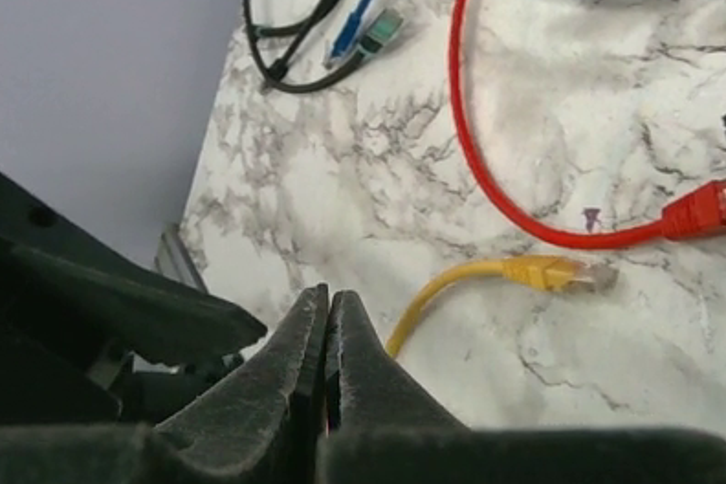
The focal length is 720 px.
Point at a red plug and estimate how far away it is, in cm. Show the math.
Pixel: (712, 208)
Edge pixels: (698, 189), (705, 236)
Apparent span = sqrt((705 - 698)^2 + (236 - 189)^2) = 48 px
Actual span ≈ 1.4 cm
Distance from the camera = focal length * actual span / apparent span = 720 * 1.4 / 48 = 21.0 cm
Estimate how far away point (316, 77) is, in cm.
50.1
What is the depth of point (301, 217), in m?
0.482
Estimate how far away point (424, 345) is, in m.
0.336
